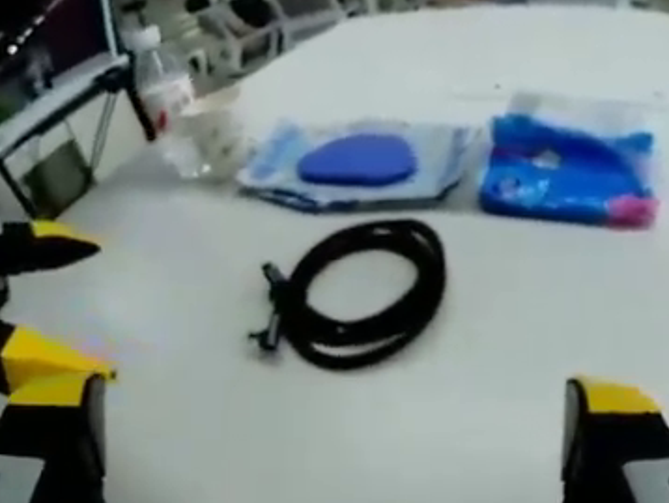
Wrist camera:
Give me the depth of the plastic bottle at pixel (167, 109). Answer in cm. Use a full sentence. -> From the lens, the plastic bottle at pixel (167, 109) is about 37.1cm away.
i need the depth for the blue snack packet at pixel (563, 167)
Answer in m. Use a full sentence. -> From the lens, the blue snack packet at pixel (563, 167) is about 0.250m away.
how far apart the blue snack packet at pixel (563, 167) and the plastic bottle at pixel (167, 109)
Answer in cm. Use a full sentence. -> The 3D distance between the blue snack packet at pixel (563, 167) and the plastic bottle at pixel (167, 109) comes to 37.4cm.
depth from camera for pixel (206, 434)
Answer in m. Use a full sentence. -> The range from the camera to pixel (206, 434) is 0.191m.
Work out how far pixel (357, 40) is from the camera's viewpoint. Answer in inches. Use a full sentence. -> Pixel (357, 40) lies at roughly 29.6in from the camera.
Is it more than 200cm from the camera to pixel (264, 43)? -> yes
